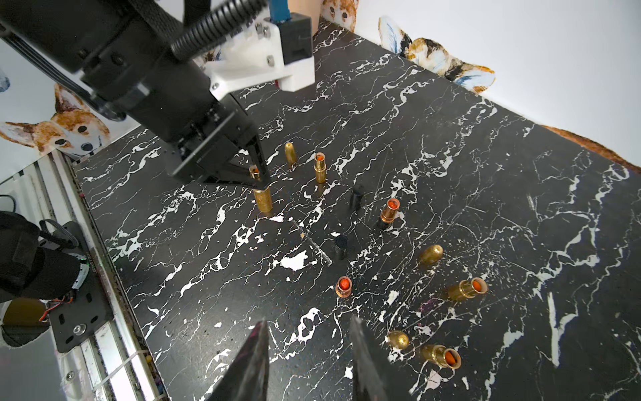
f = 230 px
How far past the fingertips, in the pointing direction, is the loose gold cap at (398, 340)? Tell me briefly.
Around 10.3 centimeters forward.
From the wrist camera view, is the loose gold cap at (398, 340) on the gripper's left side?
No.
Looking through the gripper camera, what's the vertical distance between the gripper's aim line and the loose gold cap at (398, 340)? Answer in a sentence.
Moving 15.9 centimeters down aligns it.
